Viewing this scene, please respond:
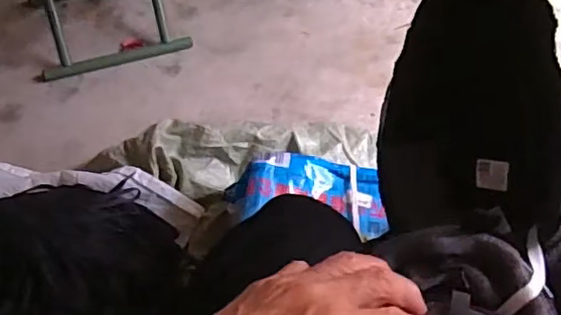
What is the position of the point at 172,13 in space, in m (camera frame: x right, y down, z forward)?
(-0.239, -0.311, 1.232)

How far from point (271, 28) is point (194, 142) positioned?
0.433 metres

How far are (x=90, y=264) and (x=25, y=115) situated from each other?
46.6 cm

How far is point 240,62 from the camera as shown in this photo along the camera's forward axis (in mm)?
1198

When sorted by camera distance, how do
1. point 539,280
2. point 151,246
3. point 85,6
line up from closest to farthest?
point 539,280
point 151,246
point 85,6

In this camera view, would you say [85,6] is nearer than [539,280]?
No

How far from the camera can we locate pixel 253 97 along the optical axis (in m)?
1.135

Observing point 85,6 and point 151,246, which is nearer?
point 151,246

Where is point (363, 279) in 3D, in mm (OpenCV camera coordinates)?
(41, 64, 307)

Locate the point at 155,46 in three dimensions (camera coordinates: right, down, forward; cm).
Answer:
(-26.8, -23.3, 119.5)

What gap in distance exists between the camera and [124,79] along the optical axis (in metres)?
1.122

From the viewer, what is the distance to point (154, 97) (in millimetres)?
1111

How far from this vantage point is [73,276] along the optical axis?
0.731m

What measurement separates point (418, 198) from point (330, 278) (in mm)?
259

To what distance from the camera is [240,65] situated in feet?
3.918

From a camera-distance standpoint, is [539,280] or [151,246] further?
[151,246]

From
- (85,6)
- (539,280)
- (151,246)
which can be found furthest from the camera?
(85,6)

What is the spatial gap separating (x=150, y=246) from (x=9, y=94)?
1.710 feet

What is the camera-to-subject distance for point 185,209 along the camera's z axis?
34.86 inches

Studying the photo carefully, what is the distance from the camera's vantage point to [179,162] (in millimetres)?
905

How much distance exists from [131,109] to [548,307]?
859 mm

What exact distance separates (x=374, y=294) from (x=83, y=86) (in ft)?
3.078

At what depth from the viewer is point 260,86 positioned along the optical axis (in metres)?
1.136
